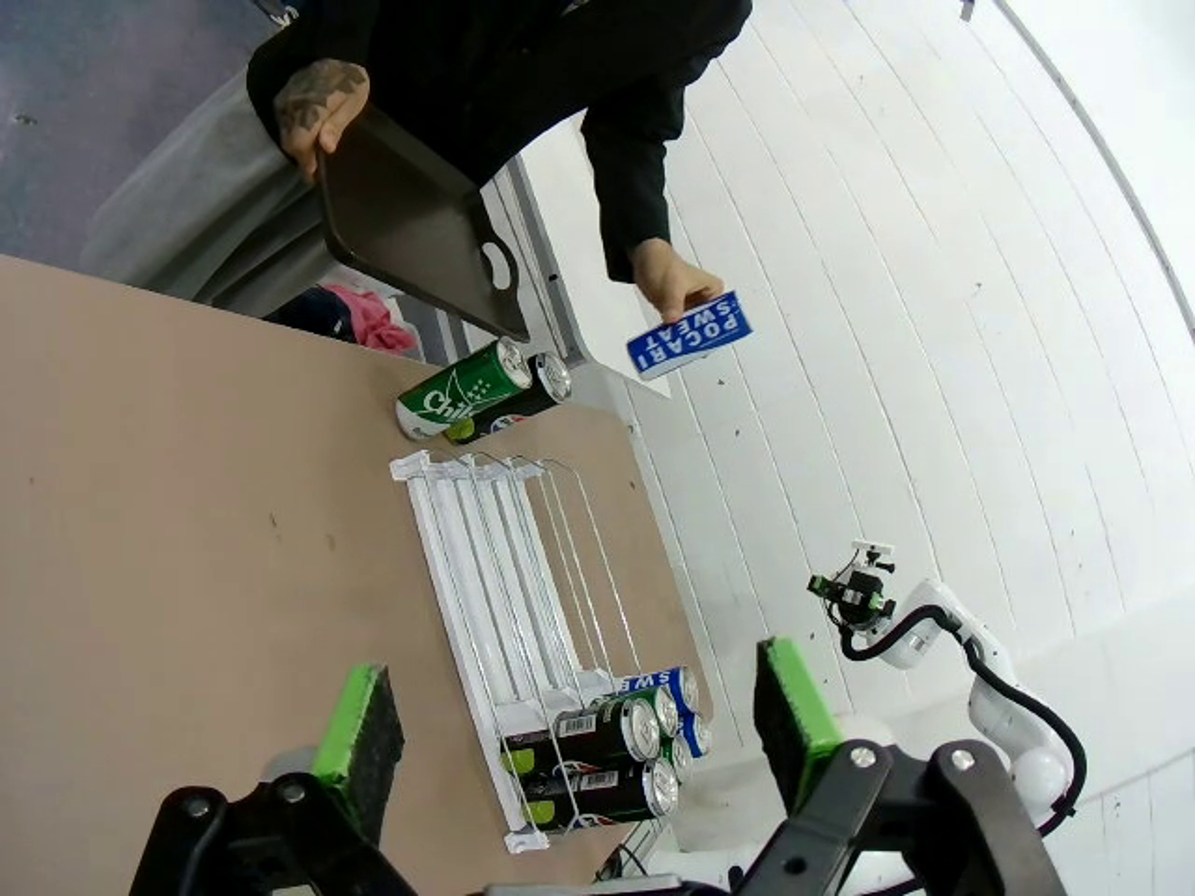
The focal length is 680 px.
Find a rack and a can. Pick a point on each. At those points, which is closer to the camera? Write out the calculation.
Rack: at (505, 536), depth ≈ 71.9 cm
Can: at (495, 372), depth ≈ 58.2 cm
Compare the depths: 58.2 < 71.9
Answer: can
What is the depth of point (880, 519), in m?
1.94
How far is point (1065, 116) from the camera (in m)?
1.77
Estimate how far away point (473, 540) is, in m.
0.66
